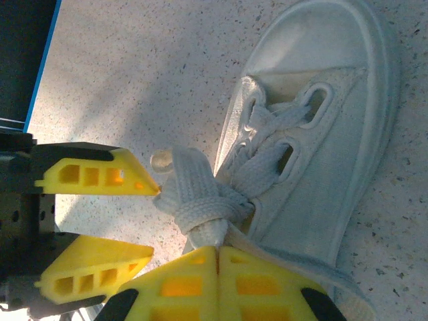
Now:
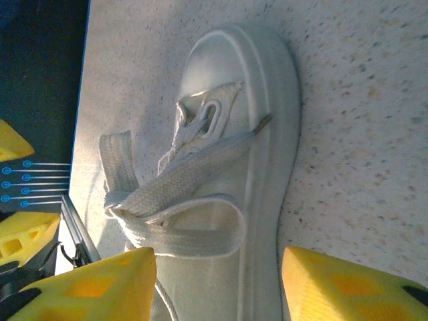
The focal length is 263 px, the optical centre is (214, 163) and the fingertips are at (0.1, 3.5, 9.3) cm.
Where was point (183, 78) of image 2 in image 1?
[263, 48]
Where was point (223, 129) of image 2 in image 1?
[333, 121]
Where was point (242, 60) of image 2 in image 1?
[367, 42]
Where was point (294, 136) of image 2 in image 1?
[386, 141]
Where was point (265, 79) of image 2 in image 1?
[387, 70]
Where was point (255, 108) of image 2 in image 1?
[373, 102]
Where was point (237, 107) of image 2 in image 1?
[353, 97]
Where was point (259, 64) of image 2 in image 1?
[383, 51]
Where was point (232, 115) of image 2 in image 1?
[345, 106]
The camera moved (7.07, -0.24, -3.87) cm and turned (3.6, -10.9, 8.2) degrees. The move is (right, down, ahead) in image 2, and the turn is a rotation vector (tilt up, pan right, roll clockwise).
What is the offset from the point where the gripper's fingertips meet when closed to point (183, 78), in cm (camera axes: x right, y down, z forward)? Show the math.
Match in image 1: (263, 48)
Lens distortion: small
Corrected for the turn = (263, 48) rotated by (-3.6, 10.9, -8.2) degrees = (298, 53)
Parallax in x = 298 − 183 = 115 px
Pixels from centre = 298 − 214 = 84 px
Depth = (focal length × move right − pixels from centre × move ahead) / parallax = (263 × 7.07 − 84 × (-3.87)) / 115 = (1859.41 − (-325.08)) / 115 = 2184.49 / 115 = 19.0 cm
Right of the camera = (x − centre x) × depth / focal length = (183 − 214) × 19.0 / 263 = -2.2 cm
Down from the camera = (y − centre y) × depth / focal length = (78 − 163) × 19.0 / 263 = -6.1 cm
Offset = (right, down, depth) − fingertips = (-2.2, -6.1, 19.0) − (0.1, 3.5, 9.3) = (-2.3, -9.6, 9.7) cm
Between the fingers? no
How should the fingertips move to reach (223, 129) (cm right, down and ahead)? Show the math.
Match in image 1: (333, 121)
Lens distortion: small
Corrected for the turn = (333, 121) rotated by (-3.6, 10.9, -8.2) degrees = (391, 112)
Parallax in x = 391 − 223 = 168 px
Pixels from centre = 391 − 214 = 177 px
Depth = (focal length × move right − pixels from centre × move ahead) / parallax = (263 × 7.07 − 177 × (-3.87)) / 168 = (1859.41 − (-684.99)) / 168 = 2544.4 / 168 = 15.1 cm
Right of the camera = (x − centre x) × depth / focal length = (223 − 214) × 15.1 / 263 = 0.5 cm
Down from the camera = (y − centre y) × depth / focal length = (129 − 163) × 15.1 / 263 = -2.0 cm
Offset = (right, down, depth) − fingertips = (0.5, -2.0, 15.1) − (0.1, 3.5, 9.3) = (0.4, -5.5, 5.8) cm
Between the fingers? no
